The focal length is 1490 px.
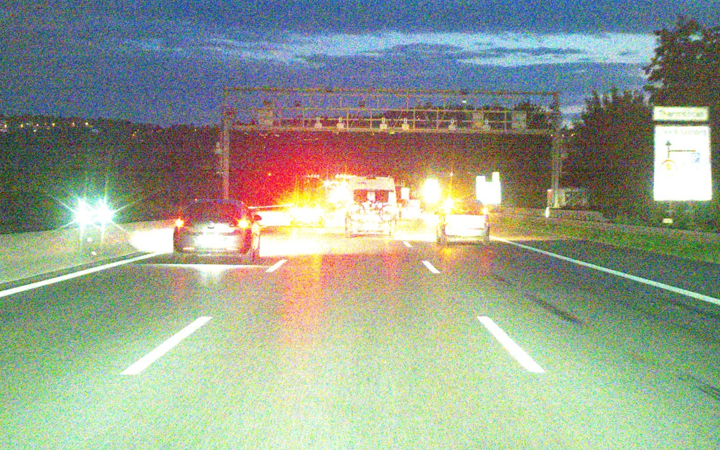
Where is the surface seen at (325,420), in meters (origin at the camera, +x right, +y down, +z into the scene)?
(-0.23, 1.31, 10.07)

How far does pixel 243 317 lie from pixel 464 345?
4.24 m

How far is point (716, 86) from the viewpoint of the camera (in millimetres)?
60270

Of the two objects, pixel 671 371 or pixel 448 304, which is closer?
pixel 671 371

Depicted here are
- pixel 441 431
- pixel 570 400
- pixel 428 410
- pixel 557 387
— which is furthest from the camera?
pixel 557 387

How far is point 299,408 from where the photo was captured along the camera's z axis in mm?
10740

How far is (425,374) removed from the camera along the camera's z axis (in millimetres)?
12860

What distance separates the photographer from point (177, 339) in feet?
51.1

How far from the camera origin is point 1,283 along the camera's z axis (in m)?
24.3

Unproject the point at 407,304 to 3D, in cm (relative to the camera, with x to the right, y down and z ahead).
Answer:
(67, 111, 2088)

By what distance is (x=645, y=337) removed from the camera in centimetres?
1643

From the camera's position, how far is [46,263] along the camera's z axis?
1101 inches

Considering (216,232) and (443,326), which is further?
(216,232)

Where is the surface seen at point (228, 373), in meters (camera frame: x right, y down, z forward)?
(-1.14, 1.28, 12.97)

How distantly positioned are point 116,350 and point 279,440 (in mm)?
5510

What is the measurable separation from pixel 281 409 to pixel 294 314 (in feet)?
27.1

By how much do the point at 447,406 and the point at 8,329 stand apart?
7403 mm

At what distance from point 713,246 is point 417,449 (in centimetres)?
3329

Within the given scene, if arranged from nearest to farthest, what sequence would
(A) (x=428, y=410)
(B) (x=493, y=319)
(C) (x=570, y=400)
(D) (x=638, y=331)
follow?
(A) (x=428, y=410) < (C) (x=570, y=400) < (D) (x=638, y=331) < (B) (x=493, y=319)

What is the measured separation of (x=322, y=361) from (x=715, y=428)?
477cm

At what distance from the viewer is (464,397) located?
1140 cm

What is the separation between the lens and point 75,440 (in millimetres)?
9309
